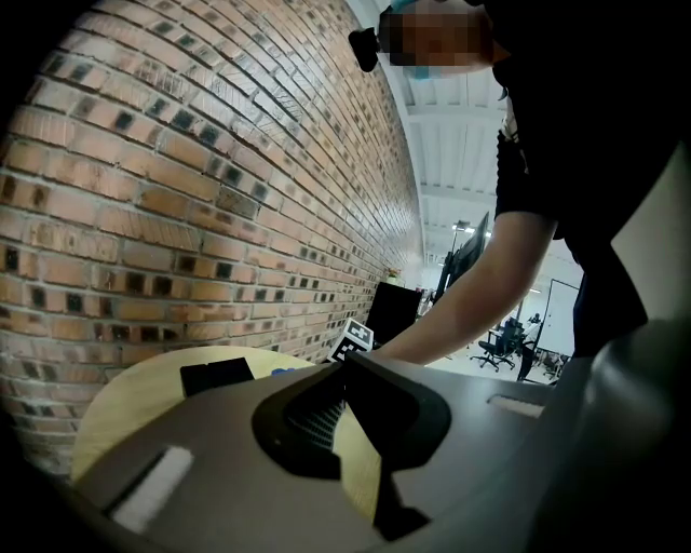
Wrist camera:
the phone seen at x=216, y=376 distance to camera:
20 centimetres
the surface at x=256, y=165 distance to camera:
37 centimetres
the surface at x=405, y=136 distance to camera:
129 centimetres
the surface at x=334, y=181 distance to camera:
67 centimetres
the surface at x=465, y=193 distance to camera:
244 centimetres
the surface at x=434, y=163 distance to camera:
210 centimetres
